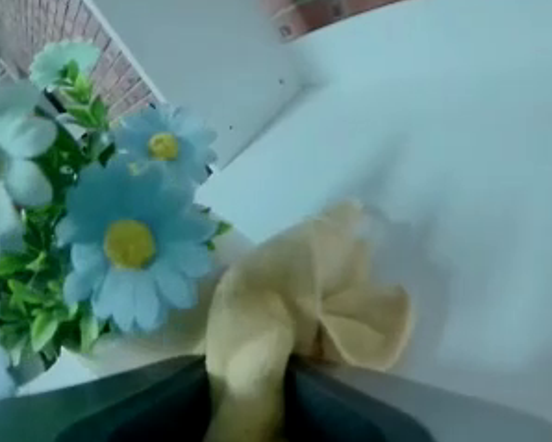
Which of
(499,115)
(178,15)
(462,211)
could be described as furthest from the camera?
(178,15)

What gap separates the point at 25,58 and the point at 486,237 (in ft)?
8.567

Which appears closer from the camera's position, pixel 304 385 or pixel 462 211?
pixel 304 385

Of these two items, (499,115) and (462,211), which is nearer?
(462,211)

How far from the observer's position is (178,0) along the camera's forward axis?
0.922 ft

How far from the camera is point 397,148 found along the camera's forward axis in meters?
0.234

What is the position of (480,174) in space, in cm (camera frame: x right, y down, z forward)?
(14.4, -3.2, 17.5)

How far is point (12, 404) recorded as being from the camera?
0.133 ft

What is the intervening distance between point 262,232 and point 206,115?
19.1 cm

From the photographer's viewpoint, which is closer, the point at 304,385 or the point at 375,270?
the point at 304,385

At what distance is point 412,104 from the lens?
0.270 m

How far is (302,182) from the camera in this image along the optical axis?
26.4 cm

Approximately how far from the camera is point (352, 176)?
0.237m

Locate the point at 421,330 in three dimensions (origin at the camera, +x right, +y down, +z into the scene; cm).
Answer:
(7.4, 5.5, 13.0)

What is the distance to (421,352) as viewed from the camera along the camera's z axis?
0.123 m

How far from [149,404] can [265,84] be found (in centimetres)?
42.6

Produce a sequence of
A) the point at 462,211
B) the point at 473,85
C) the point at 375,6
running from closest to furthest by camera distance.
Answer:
the point at 462,211
the point at 473,85
the point at 375,6

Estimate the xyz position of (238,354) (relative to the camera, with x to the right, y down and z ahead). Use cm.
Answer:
(-1.3, 4.7, 9.2)

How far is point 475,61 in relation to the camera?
10.53 inches

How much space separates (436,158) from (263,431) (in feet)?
0.706

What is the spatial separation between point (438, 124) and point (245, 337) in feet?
0.799

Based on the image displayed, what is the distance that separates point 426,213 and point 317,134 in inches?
6.89

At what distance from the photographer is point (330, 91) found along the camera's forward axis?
1.261 ft
